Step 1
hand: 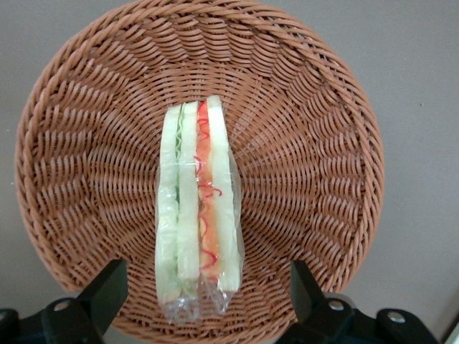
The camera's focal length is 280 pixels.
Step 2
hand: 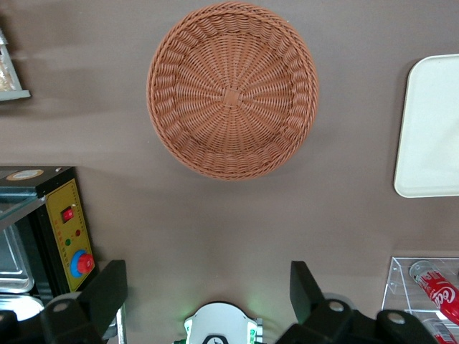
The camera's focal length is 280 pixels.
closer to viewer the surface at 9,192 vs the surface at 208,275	surface at 9,192
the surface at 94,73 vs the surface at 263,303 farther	surface at 263,303
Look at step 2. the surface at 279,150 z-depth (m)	0.51
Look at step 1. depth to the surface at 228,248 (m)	0.17
